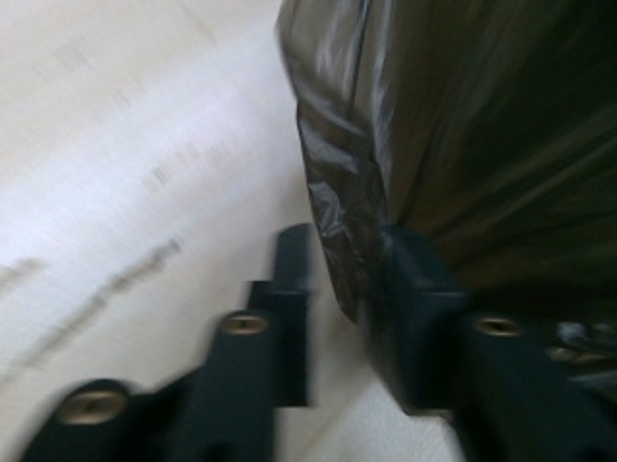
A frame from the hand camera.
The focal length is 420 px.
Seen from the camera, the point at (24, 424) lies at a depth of 115 millimetres.
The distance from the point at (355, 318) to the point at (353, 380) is 26 millimetres.
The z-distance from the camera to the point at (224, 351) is 64 millimetres.
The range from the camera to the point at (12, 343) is 121 millimetres.
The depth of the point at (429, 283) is 79 millimetres.
